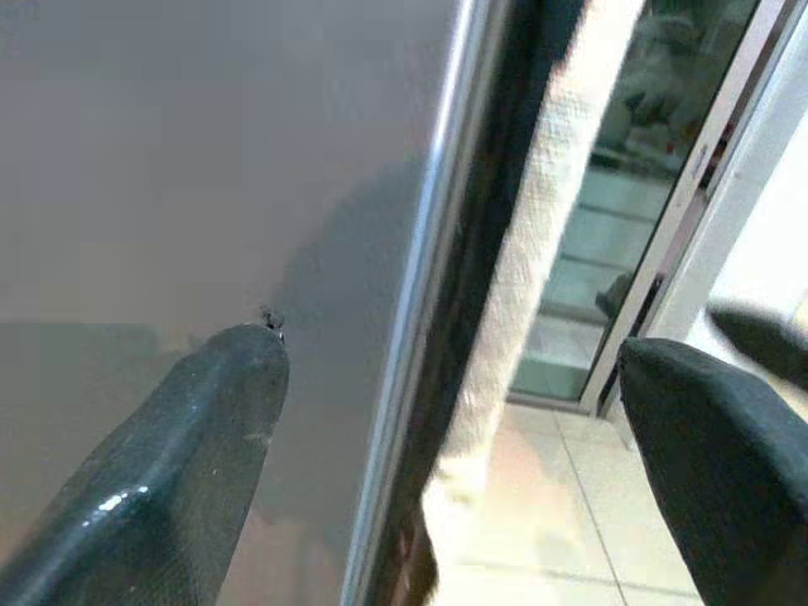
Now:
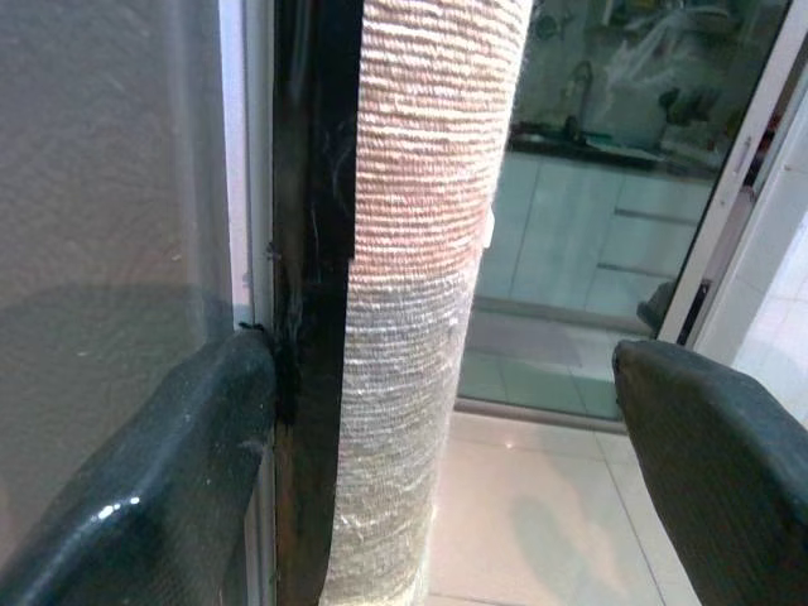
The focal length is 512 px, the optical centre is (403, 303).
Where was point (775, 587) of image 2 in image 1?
on the gripper
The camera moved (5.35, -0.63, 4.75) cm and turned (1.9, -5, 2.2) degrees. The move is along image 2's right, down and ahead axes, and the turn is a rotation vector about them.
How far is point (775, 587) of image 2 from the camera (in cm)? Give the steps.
Match in image 1: it moves with the camera, so can't triangulate
Depth by eye ≈ 6.1 cm
